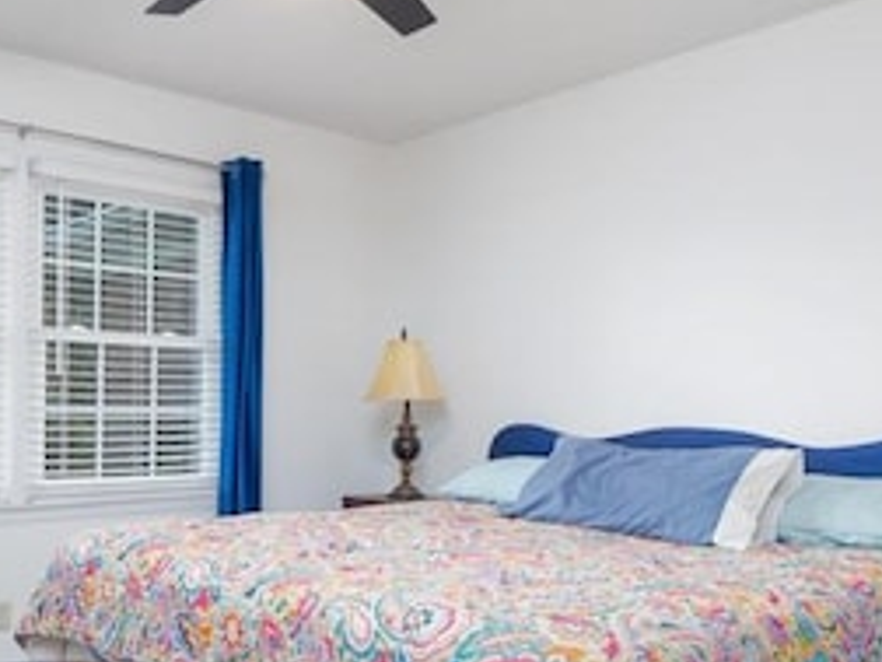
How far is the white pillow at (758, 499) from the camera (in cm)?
288.1
